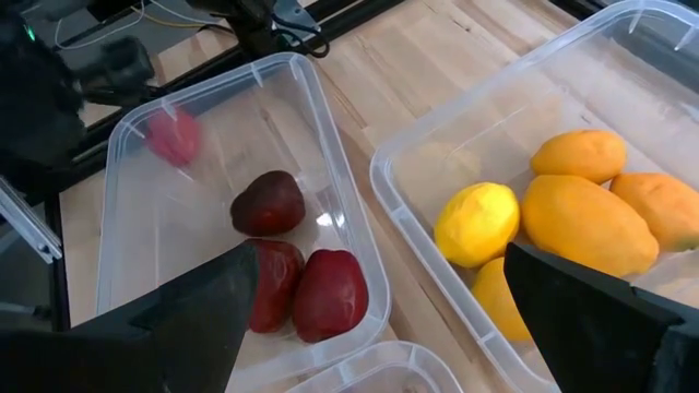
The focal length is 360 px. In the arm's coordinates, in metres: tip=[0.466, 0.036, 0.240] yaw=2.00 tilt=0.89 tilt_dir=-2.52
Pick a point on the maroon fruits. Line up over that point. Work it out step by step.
Maroon fruits: pixel (295, 272)
Going straight down, the gripper lands at: (430, 346)
Error right in the image ≈ -0.112 m
Error up in the image ≈ 0.059 m
Image right, in the arm's axes = (cos(yaw), sin(yaw)) = (cos(2.00), sin(2.00)) = (-0.416, 0.909)
Image up, in the arm's axes = (-sin(yaw), cos(yaw)) = (-0.909, -0.416)
Move = error right × image right + error up × image up = -0.112 × (-0.416, 0.909) + 0.059 × (-0.909, -0.416) = (-0.007, -0.126) m
Goal = tip + move = (0.466, 0.036) + (-0.007, -0.126) = (0.459, -0.090) m
Distance to move = √((-0.007)² + (-0.126)²) = 0.126 m
Lined up before moving (within 0.02 m)? 0.126 ≥ 0.02, so no
